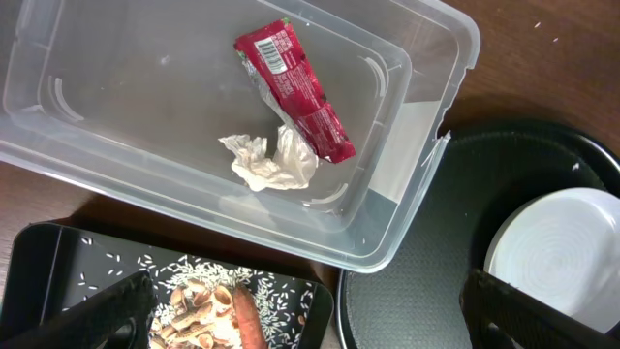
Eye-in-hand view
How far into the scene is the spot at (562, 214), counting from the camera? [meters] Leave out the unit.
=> 0.348
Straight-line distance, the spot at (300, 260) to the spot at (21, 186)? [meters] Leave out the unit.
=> 0.265
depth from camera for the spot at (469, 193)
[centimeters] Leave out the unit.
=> 33.4
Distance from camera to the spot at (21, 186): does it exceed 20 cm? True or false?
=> true
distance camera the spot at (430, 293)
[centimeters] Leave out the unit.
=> 34.6
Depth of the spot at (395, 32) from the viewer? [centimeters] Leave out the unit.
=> 28.8
